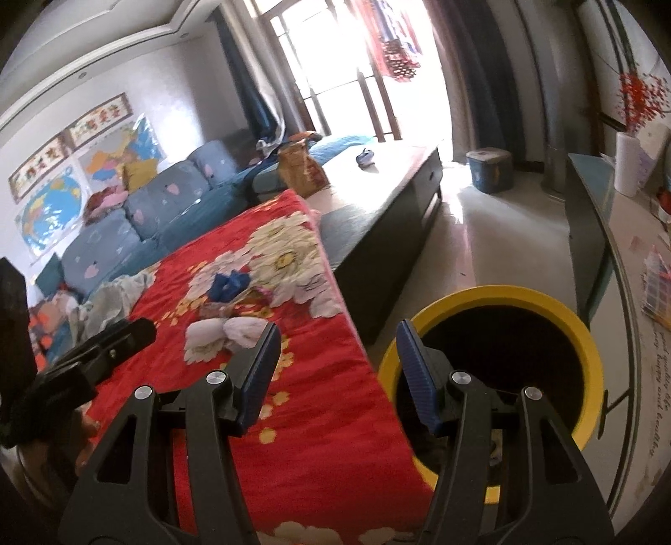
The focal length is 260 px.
The range from the camera to the spot at (159, 202) is 2.14 meters.
Between the pale floor seen at (495, 235) and the spot at (308, 63), the distance is 2.47 meters.
In this image, the depth of the spot at (212, 188) is roughly 2.55 meters.
Comparing the pale floor seen at (495, 235) and the spot at (308, 63), the more distant object is the spot at (308, 63).
The camera is separated from the spot at (269, 219) by 0.61 meters.
